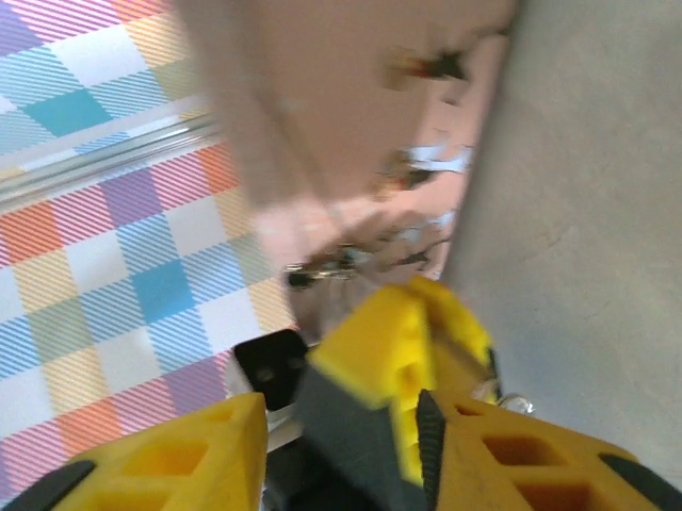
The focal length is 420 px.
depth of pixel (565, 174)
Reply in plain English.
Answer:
In this image, the depth of pixel (565, 174) is roughly 12.7cm.
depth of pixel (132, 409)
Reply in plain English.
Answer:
In this image, the depth of pixel (132, 409) is roughly 67.0cm.
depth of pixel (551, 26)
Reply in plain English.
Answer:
In this image, the depth of pixel (551, 26) is roughly 11.2cm.
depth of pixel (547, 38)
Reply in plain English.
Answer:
In this image, the depth of pixel (547, 38) is roughly 11.5cm.
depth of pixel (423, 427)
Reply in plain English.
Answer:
In this image, the depth of pixel (423, 427) is roughly 8.8cm.
